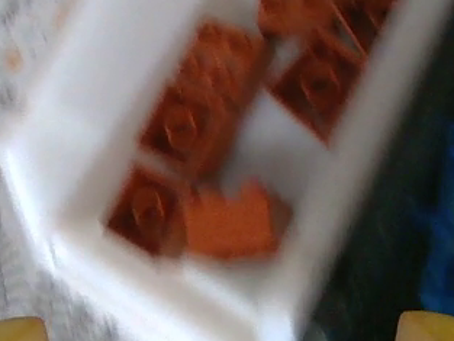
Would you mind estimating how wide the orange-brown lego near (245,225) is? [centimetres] Probably around 2.1 centimetres.
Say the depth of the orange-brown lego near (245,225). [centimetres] Looks like 19.5 centimetres.
